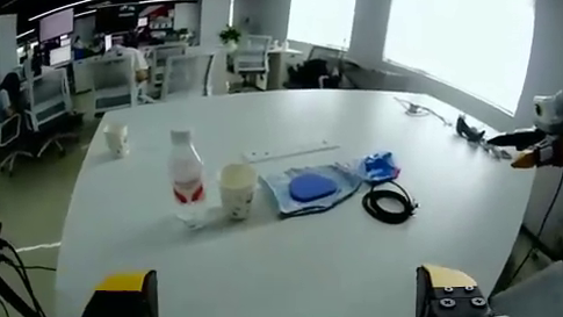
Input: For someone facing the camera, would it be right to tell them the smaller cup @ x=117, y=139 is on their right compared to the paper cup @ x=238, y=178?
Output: yes
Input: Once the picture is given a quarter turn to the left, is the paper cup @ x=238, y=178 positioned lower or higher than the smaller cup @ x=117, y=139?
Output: higher
